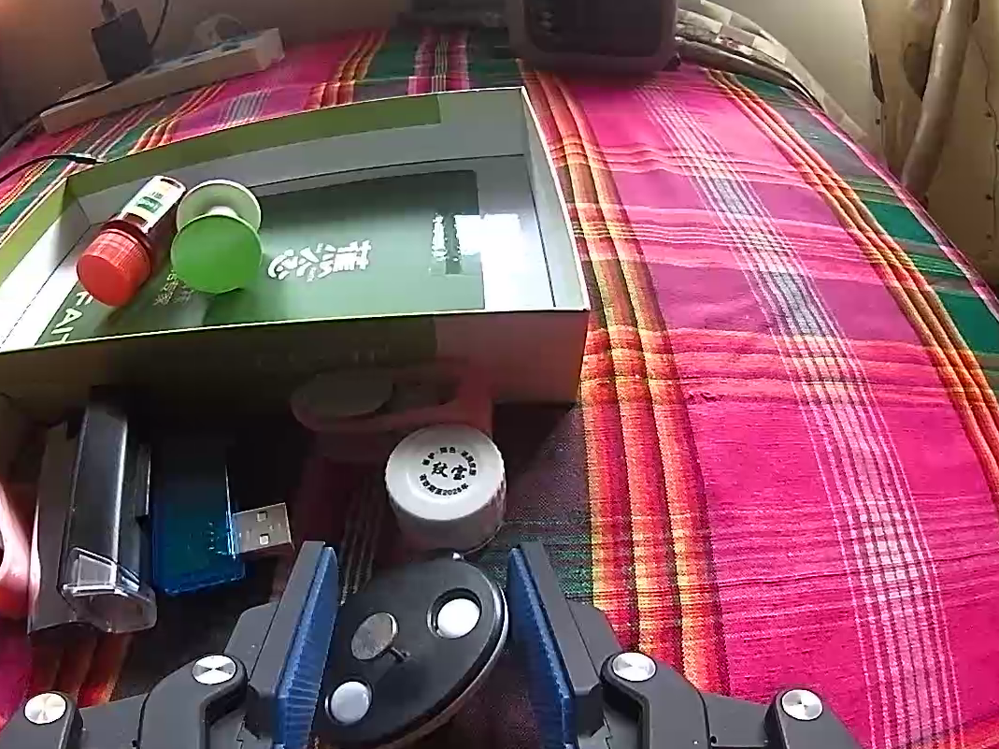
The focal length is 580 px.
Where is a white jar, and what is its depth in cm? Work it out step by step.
Location: (446, 485)
Edge pixels: (385, 487), (505, 487)
Apparent size = 505 - 385 = 120 px
Actual size ≈ 2.6 cm
Distance from the camera = focal length * actual size / apparent size = 580 * 2.6 / 120 = 12.6 cm
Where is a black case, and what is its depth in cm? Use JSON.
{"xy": [93, 518], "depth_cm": 12.1}
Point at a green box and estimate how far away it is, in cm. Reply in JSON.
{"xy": [514, 340], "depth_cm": 13.9}
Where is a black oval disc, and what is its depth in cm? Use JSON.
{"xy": [411, 658], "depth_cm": 9.6}
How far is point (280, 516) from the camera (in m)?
0.134
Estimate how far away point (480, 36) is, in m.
0.420
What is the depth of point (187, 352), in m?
0.147
